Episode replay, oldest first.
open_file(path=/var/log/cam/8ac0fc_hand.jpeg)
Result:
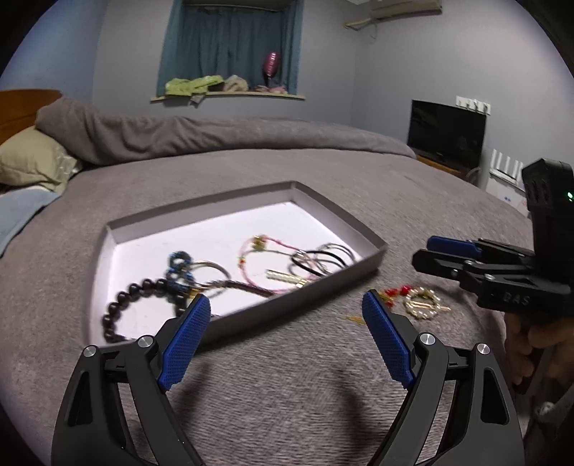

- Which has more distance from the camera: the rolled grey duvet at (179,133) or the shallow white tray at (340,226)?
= rolled grey duvet
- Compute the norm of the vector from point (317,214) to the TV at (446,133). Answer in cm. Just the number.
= 170.3
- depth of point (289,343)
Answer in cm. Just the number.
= 15.2
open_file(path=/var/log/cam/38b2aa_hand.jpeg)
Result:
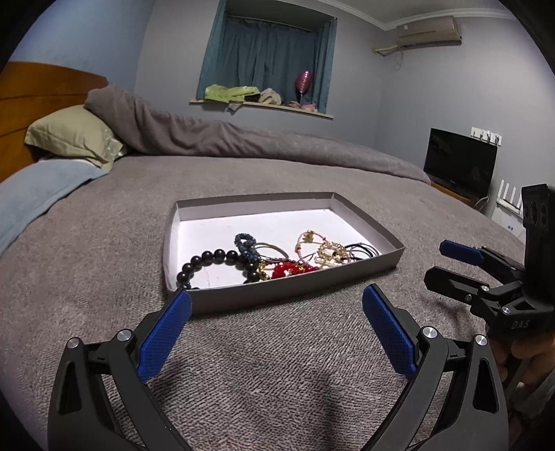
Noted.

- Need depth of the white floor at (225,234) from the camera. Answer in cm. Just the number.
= 30.1
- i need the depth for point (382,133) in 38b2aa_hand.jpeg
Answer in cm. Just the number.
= 232.2
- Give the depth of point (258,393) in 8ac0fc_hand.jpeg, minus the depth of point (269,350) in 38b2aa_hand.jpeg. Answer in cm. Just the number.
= -3.3
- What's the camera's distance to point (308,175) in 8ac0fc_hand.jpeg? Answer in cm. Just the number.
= 53.2
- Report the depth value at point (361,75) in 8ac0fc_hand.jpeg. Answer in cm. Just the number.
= 204.6
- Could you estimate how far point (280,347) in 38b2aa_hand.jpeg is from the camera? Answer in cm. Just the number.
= 15.1
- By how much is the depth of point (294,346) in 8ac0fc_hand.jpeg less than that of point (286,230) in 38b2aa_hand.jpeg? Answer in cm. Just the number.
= 18.2
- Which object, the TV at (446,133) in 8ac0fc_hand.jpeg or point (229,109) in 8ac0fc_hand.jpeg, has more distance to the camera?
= point (229,109) in 8ac0fc_hand.jpeg
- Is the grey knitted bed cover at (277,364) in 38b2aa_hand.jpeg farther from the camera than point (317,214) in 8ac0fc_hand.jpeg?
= no
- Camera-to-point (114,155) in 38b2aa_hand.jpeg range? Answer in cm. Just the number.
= 63.2
